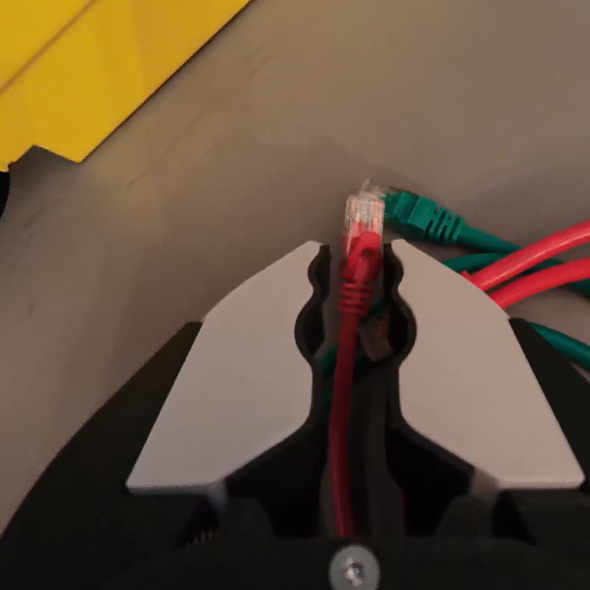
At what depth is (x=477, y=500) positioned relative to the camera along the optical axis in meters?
0.06

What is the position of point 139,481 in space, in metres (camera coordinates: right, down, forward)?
(-0.022, 0.027, 0.070)

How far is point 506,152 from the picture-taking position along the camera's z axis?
146 millimetres

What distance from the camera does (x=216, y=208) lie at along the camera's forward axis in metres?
0.20

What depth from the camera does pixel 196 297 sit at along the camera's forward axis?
194 millimetres

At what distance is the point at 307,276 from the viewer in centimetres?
11.1

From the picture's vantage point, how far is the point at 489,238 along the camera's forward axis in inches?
5.31

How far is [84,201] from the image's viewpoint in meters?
0.24

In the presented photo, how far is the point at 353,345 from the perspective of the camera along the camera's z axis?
14.0 cm

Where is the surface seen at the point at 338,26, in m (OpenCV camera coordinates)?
(0.021, -0.126, 0.195)

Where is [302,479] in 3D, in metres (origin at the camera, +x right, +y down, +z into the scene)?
(0.002, 0.031, 0.077)

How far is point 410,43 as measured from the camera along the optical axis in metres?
0.17
